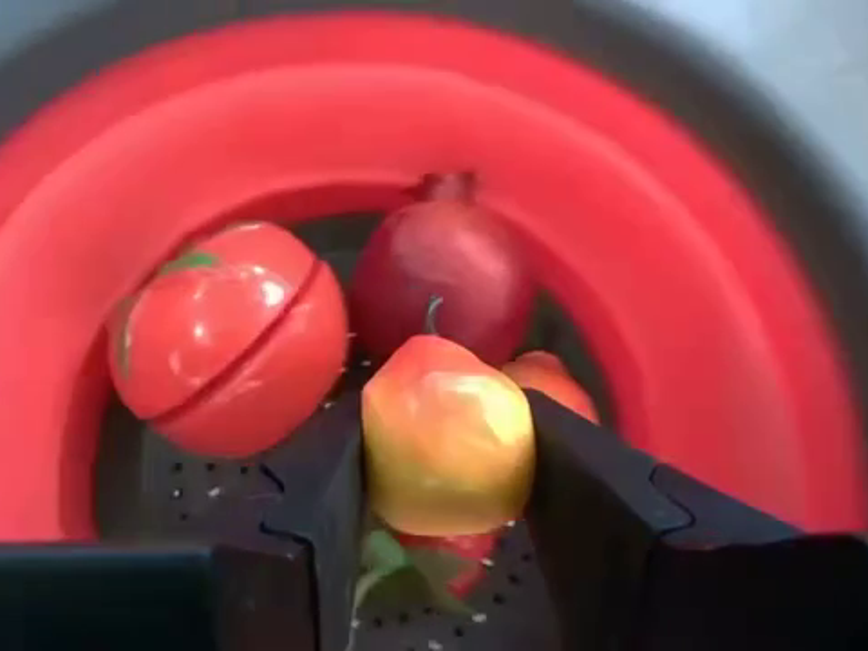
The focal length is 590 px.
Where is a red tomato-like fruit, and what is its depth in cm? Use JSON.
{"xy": [228, 335], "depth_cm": 12.0}
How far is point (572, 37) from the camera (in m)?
0.131
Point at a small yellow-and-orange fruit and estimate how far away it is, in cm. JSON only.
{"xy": [447, 434], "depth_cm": 8.8}
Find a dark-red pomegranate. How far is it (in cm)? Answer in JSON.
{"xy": [442, 268], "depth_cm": 13.4}
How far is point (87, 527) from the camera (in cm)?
13.5
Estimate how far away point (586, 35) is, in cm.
13.0
